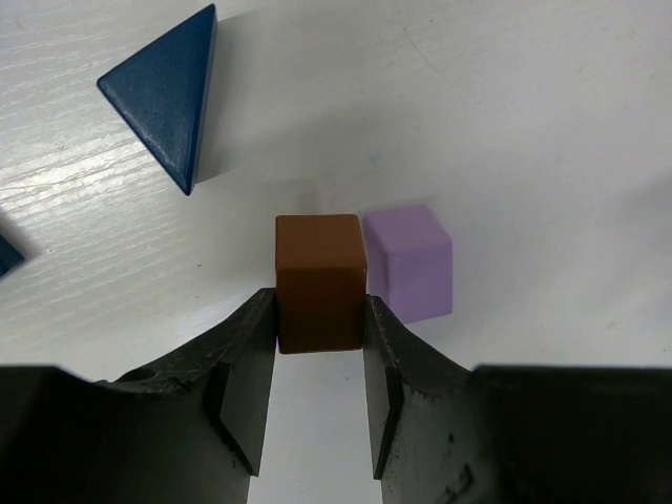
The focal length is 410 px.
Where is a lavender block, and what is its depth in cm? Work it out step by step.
Pixel: (411, 261)
Edge pixels: (404, 206), (416, 321)
Apparent size = √((416 − 404)² + (321 − 206)²) = 116 px
Actual size ≈ 4.9 cm
Distance = focal length × actual size ÷ apparent size = 410 × 4.9 ÷ 116 = 17.3 cm
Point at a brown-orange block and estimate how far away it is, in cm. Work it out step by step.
Pixel: (321, 277)
Edge pixels: (320, 216), (322, 351)
Apparent size = √((322 − 320)² + (351 − 216)²) = 135 px
Actual size ≈ 4.8 cm
Distance = focal length × actual size ÷ apparent size = 410 × 4.8 ÷ 135 = 14.6 cm
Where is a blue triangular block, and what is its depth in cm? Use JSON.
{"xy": [164, 89], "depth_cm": 12.0}
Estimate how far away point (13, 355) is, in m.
0.159
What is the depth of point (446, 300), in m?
0.173
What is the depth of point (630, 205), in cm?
21.3
